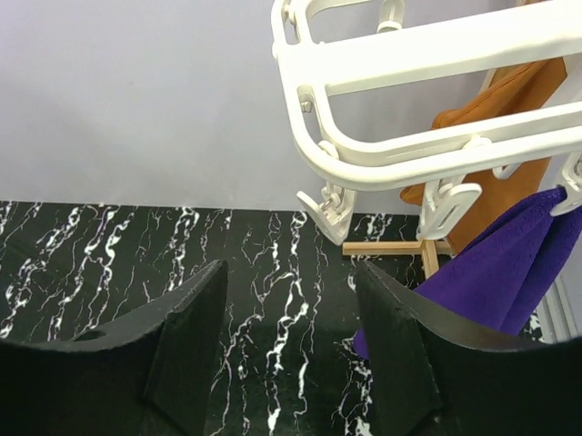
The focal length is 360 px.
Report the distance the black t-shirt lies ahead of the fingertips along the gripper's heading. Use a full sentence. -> I'd need a view that shows the black t-shirt, and this one doesn't.
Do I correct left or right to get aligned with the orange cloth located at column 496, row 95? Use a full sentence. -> In this image, the orange cloth located at column 496, row 95 sits on the gripper's right.
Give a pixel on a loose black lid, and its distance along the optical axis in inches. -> I don't see any loose black lid in this image.
